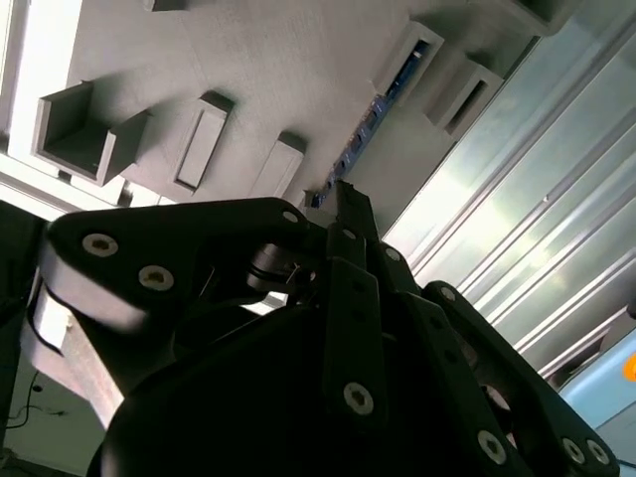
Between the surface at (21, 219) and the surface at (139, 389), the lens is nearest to the surface at (139, 389).
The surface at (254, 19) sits 19.7 cm from the camera.
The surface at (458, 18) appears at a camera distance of 19.4 cm.
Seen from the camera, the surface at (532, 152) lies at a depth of 23.3 cm.
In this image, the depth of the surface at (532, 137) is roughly 22.9 cm.
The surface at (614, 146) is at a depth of 23.0 cm.
